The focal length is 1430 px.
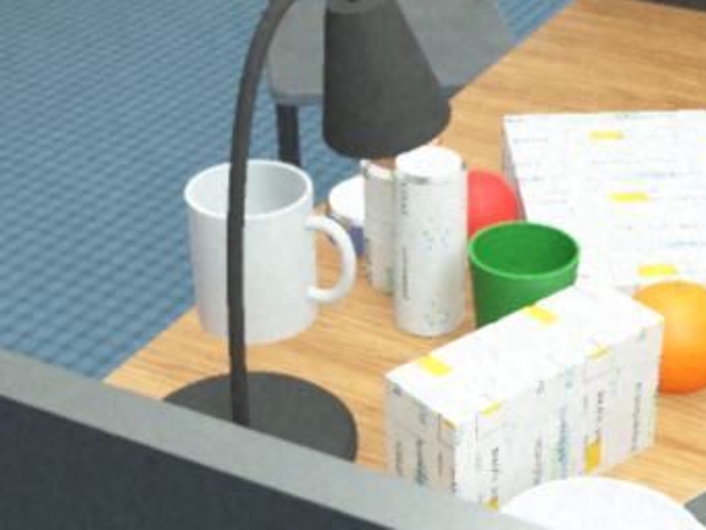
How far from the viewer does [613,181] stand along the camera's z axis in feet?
3.741

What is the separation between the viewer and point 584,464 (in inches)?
35.28

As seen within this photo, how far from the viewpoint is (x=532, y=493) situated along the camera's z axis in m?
0.846

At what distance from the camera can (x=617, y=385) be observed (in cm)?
88.4

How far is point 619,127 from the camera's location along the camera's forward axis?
122.7 centimetres

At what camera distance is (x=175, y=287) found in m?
2.700

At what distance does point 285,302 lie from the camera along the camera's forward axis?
1047 millimetres
